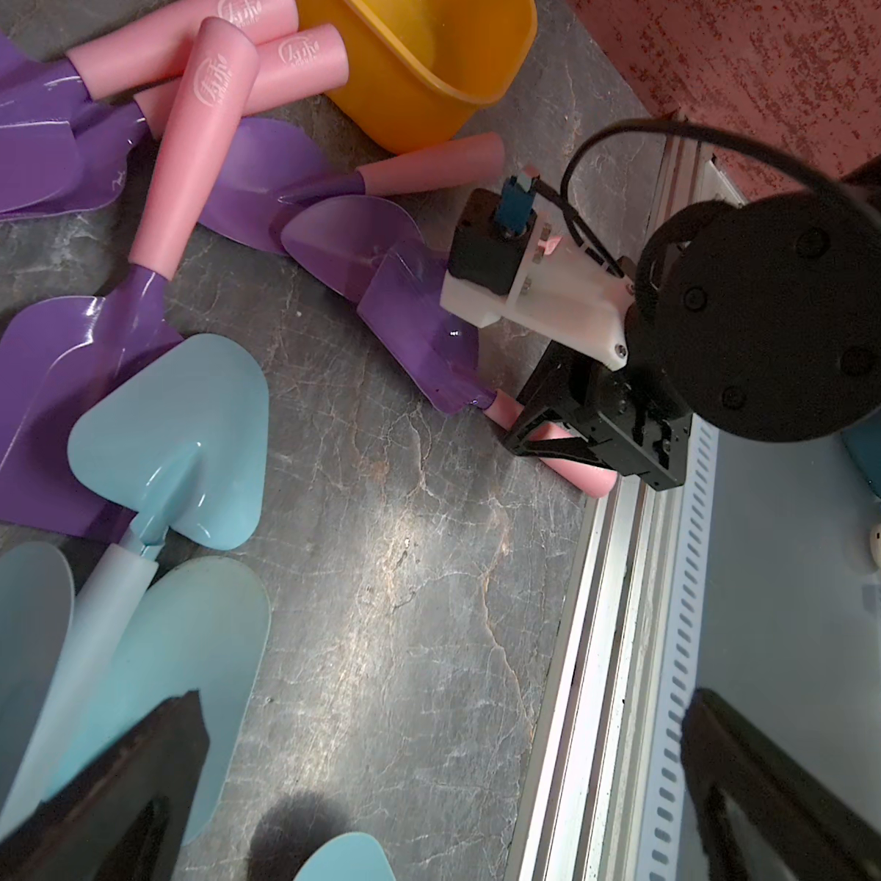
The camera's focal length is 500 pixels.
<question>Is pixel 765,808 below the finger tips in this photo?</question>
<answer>yes</answer>
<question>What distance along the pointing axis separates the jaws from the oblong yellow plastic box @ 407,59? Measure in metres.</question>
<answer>0.246 metres</answer>
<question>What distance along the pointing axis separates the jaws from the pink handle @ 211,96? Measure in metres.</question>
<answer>0.178 metres</answer>
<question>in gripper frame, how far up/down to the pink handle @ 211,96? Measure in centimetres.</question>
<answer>up by 11.3 centimetres</answer>
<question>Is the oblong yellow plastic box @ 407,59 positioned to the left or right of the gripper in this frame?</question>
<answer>left</answer>
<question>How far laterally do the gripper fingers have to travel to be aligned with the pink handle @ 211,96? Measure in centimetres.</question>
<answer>left by 9.3 centimetres</answer>
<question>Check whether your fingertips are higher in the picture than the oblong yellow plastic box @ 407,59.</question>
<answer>no</answer>
